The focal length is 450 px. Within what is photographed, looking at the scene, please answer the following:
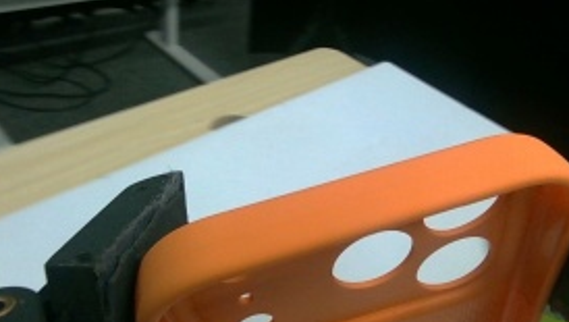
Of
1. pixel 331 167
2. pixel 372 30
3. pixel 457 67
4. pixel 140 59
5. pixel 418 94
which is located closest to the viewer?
pixel 331 167

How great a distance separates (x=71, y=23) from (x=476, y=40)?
1581 mm

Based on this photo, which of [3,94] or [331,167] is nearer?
[331,167]

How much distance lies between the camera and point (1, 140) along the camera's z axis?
130.6cm

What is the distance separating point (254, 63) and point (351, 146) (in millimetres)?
1505

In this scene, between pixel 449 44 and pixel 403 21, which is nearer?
pixel 449 44

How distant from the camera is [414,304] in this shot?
90mm

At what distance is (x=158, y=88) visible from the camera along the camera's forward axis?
1.66 m

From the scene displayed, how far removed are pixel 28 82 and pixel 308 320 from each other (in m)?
1.74

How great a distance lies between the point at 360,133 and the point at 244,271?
1.356ft

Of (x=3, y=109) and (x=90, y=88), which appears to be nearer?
(x=3, y=109)

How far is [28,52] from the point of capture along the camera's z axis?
1.70m

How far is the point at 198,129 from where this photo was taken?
1.531ft

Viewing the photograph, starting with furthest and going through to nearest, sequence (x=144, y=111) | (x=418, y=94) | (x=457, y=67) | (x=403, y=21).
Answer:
(x=403, y=21) > (x=457, y=67) > (x=418, y=94) > (x=144, y=111)

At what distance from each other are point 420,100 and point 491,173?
0.49 metres

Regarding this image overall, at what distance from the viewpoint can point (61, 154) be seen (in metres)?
0.41

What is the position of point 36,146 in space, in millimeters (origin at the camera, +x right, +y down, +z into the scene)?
(-220, -13, 417)

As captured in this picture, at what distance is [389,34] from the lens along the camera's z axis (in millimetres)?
1421

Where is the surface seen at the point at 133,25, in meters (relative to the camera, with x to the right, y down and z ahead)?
(-0.632, -0.570, 1.967)

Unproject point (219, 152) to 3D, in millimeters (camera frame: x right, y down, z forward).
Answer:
(-58, -7, 412)

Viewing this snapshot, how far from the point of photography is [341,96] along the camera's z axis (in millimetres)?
513

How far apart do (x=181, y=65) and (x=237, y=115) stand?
1365mm

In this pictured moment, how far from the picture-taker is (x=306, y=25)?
5.394 ft
